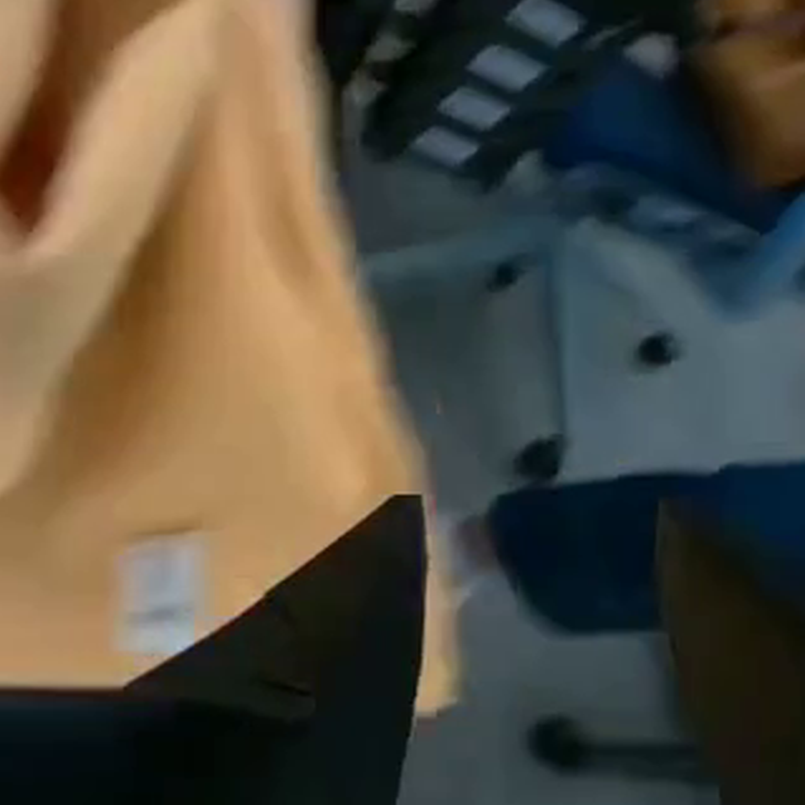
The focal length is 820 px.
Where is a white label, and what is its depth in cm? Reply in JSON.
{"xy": [541, 16], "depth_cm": 54.8}
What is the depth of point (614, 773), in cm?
110.4
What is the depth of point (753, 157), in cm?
89.8
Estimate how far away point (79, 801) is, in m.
0.04
